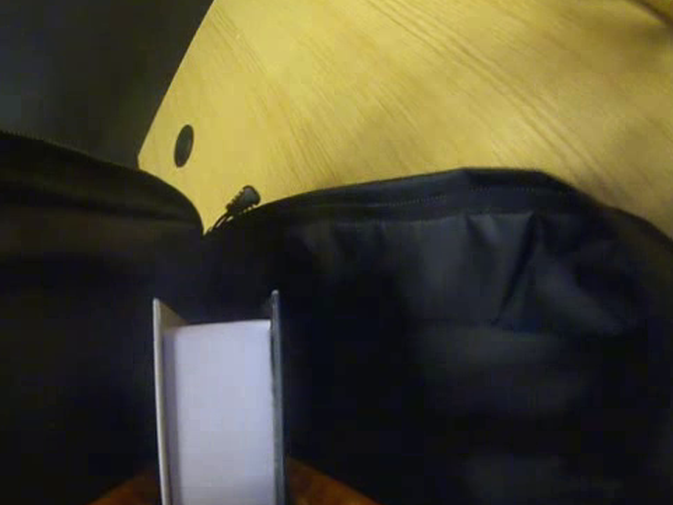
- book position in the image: (218, 389)
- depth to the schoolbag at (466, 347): 17.6 cm.
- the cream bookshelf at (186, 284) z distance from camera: Not in the image.
